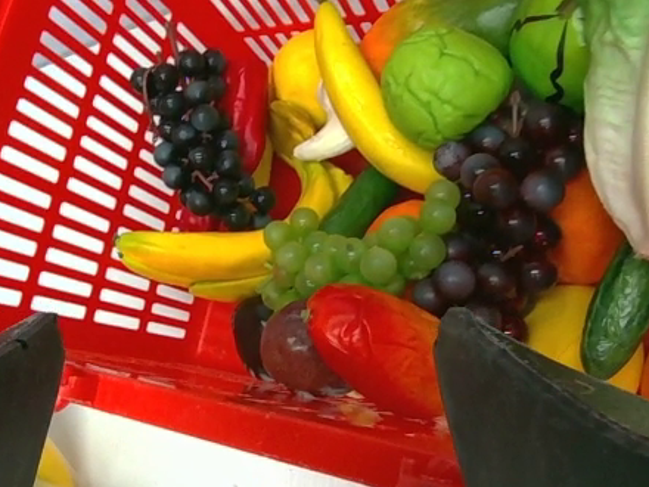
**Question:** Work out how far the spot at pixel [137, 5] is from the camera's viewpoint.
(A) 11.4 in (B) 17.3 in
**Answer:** B

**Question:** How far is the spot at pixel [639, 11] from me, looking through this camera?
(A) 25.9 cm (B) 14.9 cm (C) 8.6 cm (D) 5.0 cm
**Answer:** A

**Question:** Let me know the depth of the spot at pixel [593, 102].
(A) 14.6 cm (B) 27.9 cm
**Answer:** B

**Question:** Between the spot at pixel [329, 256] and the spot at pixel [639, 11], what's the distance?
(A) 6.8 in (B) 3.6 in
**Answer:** A

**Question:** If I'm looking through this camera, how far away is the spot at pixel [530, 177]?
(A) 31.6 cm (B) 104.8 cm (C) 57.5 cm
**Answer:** A

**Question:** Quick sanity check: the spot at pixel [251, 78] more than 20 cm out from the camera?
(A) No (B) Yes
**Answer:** B

